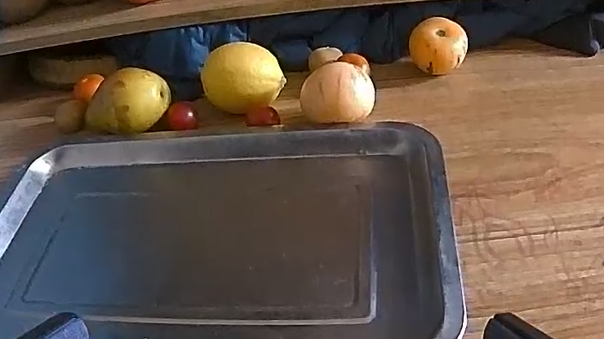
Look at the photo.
Q: What horizontal direction, left or right, takes the round tan fruit near x=439, y=42 to the lemon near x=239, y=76 in this picture?
A: left
Q: When the cherry tomato near x=180, y=116 is moved to the round tan fruit near x=439, y=42, does it go right or left in the photo?
A: right
Q: In relation to the metal tray near x=258, y=252, is the round tan fruit near x=439, y=42 right or left in the image?
A: right
Q: is a 3 cm opening between the fingers too small for the lemon? Yes or no?
A: yes
